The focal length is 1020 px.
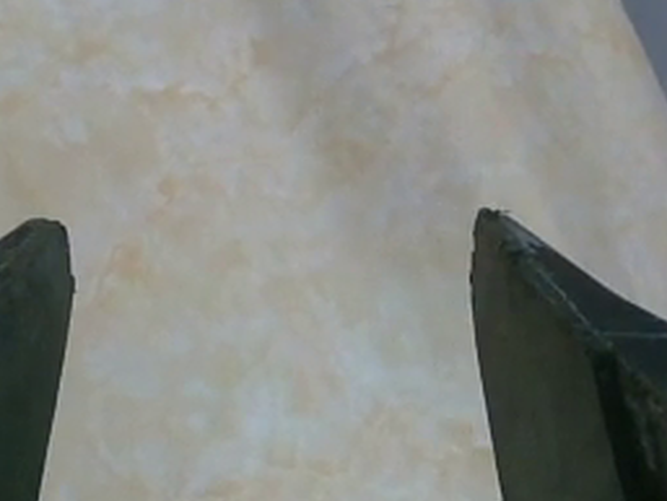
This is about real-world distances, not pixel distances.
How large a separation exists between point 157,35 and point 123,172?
3.38 inches

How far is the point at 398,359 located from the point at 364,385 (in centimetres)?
3.1

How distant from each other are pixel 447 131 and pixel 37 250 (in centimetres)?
54.7

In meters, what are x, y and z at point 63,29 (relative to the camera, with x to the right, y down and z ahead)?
(-0.135, -0.109, 0.488)

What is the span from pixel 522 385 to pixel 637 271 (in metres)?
0.656

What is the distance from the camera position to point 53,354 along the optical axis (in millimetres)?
140

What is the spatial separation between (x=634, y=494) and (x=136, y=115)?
442mm

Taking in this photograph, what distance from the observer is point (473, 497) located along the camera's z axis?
0.576m

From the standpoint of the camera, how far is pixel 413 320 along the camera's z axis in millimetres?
587

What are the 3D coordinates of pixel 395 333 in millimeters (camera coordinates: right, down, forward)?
(33, 44, 575)

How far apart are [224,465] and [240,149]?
0.164 meters

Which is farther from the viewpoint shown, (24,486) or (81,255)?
(81,255)

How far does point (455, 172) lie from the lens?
2.136 feet

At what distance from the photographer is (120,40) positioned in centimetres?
50.9

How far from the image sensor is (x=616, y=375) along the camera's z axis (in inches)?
3.61

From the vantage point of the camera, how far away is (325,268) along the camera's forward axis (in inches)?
21.84

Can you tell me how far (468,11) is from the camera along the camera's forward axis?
28.23 inches

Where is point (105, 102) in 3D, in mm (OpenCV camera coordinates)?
(-113, -73, 492)

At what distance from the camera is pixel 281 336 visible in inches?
20.57
